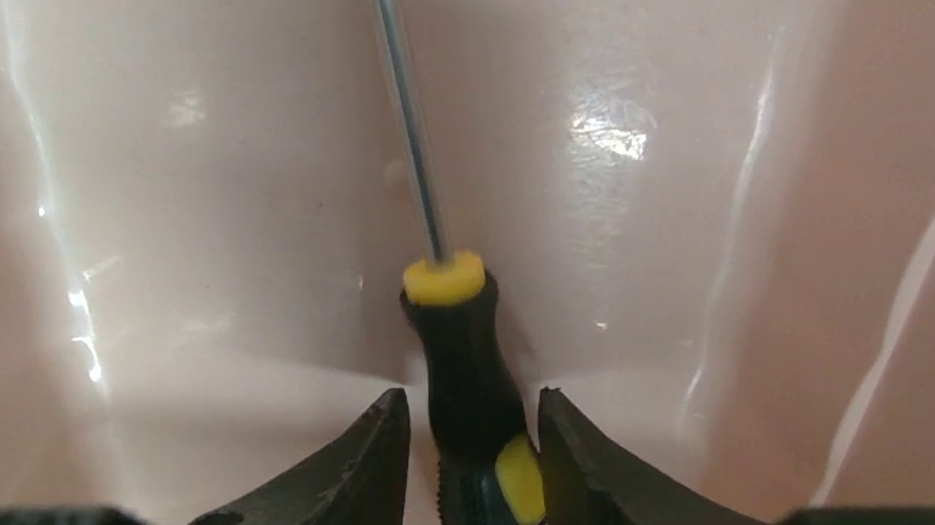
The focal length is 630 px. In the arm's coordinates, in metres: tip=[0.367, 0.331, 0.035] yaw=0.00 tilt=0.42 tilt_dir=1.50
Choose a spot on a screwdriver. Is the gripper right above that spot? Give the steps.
Screwdriver: at (491, 492)
Going straight down, the gripper lands at: (476, 403)
Offset right in the picture ≈ 0.003 m
Offset up in the picture ≈ -0.019 m
Picture right, in the arm's axes = (cos(yaw), sin(yaw)) = (cos(0.00), sin(0.00)) = (1.000, 0.000)
Picture up, in the arm's axes = (-sin(yaw), cos(yaw)) = (0.000, 1.000)
Move = offset right · picture right + offset up · picture up = 0.003 · (1.000, 0.000) + (-0.019) · (0.000, 1.000) = (0.003, -0.019) m
Goal = tip + move = (0.367, 0.331) + (0.003, -0.019) = (0.370, 0.312) m
Length of the move = √(0.003² + (-0.019)²) = 0.019 m
Lined up (within 0.02 m)? 0.019 < 0.02, so yes
